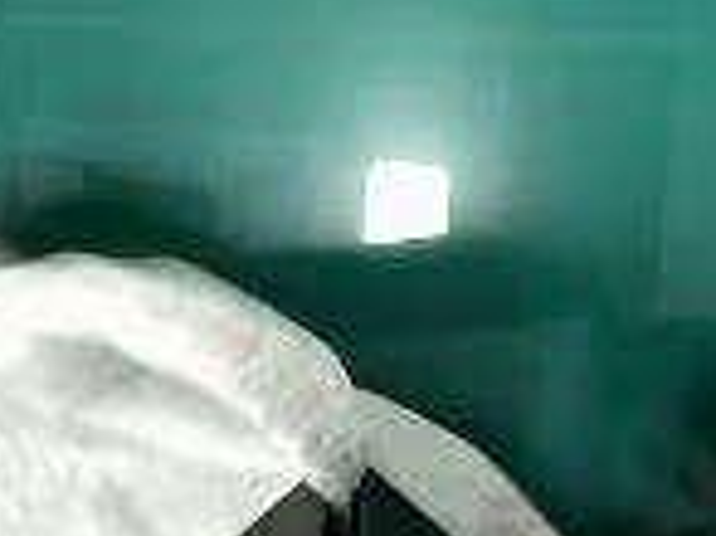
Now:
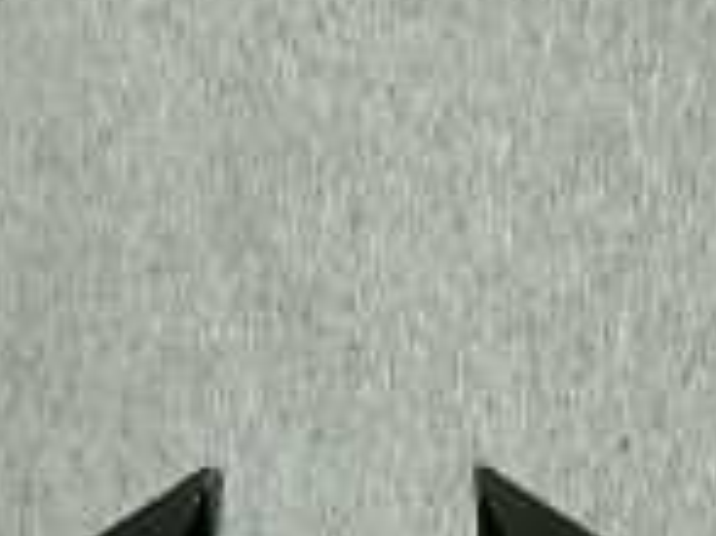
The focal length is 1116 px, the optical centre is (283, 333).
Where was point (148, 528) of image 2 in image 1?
on the gripper
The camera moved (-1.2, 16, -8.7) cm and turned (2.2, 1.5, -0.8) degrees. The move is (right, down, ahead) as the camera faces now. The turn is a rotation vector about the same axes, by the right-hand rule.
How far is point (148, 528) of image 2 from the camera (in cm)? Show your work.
Match in image 1: it moves with the camera, so can't triangulate
Depth ≈ 14.1 cm
